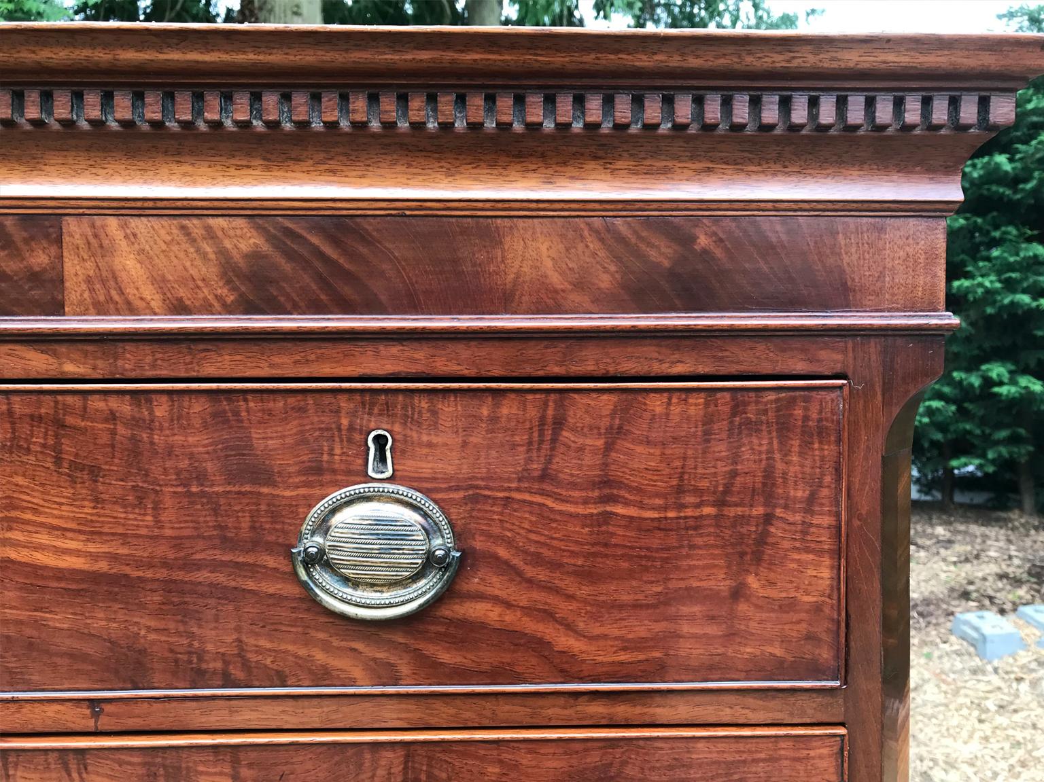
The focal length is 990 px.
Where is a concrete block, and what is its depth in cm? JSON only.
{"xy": [987, 634], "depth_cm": 440.1}
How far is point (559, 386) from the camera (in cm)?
184.3
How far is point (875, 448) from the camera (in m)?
1.871
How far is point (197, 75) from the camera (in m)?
1.754
